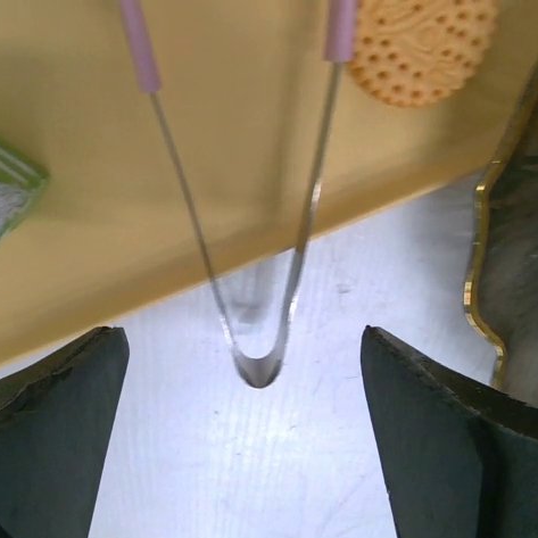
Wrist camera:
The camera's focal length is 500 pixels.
**Question:** Where would you grab the orange cookie near x=421, y=36, its right or left side, to pull it in toward the middle of the image?
**Answer:** left

**Question:** A hand reaching in from which edge of the photo is less likely to knock the orange cookie near x=421, y=36, right or left?
**Answer:** left

